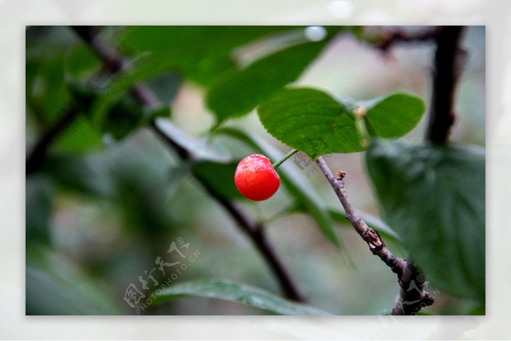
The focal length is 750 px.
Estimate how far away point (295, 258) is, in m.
0.440
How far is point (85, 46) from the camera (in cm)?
36.1
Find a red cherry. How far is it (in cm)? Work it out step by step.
Location: (256, 177)
Edge pixels: (243, 158), (268, 197)
Apparent span = √((268 − 243)² + (197 − 158)²) = 46 px
Actual span ≈ 1.4 cm
Distance from the camera = focal length × actual span ÷ apparent span = 750 × 1.4 ÷ 46 = 22.8 cm
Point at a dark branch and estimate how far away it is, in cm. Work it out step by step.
Location: (183, 154)
Edge pixels: (81, 26), (304, 299)
Apparent span = √((304 − 81)² + (299 − 26)²) = 353 px
Actual span ≈ 16.1 cm
Distance from the camera = focal length × actual span ÷ apparent span = 750 × 16.1 ÷ 353 = 34.2 cm
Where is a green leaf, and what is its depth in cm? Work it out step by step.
Location: (237, 296)
Edge pixels: (167, 287), (328, 313)
Apparent span = √((328 − 167)² + (313 − 287)²) = 163 px
Actual span ≈ 6.3 cm
Distance from the camera = focal length × actual span ÷ apparent span = 750 × 6.3 ÷ 163 = 29.0 cm
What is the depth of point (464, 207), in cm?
24.8
